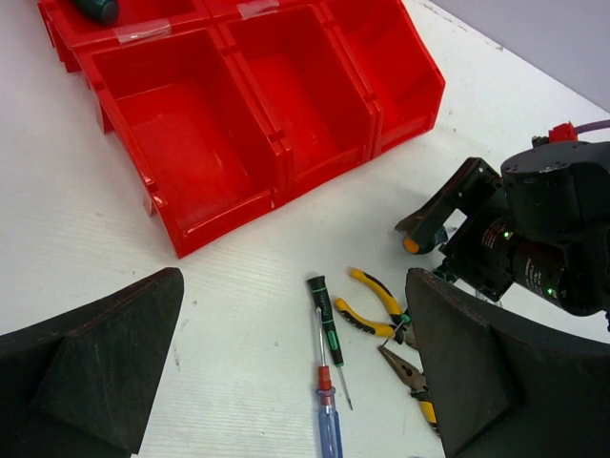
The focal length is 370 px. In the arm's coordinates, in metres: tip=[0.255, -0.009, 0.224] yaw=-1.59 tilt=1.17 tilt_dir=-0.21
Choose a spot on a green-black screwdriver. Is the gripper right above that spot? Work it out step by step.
Green-black screwdriver: pixel (329, 320)
Spot straight below the gripper: (202, 305)
Offset right in the picture ≈ 0.129 m
Offset up in the picture ≈ -0.014 m
Picture right, in the arm's axes = (cos(yaw), sin(yaw)) = (cos(-1.59), sin(-1.59)) = (-0.019, -1.000)
Picture up, in the arm's axes = (-sin(yaw), cos(yaw)) = (1.000, -0.019)
Move = offset right · picture right + offset up · picture up = 0.129 · (-0.019, -1.000) + (-0.014) · (1.000, -0.019) = (-0.016, -0.129) m
New position = tip + move = (0.255, -0.009) + (-0.016, -0.129) = (0.239, -0.138) m
Distance to move = √((-0.016)² + (-0.129)²) = 0.130 m
Lined up (within 0.02 m)? 0.130 ≥ 0.02, so no
